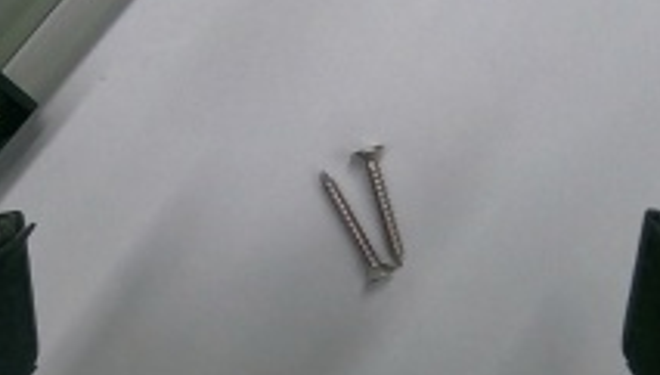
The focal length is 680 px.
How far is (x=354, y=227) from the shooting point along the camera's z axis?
0.153m

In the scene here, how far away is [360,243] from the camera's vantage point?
5.99 inches

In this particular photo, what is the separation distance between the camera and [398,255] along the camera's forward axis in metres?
0.151

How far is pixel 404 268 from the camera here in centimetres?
15.1
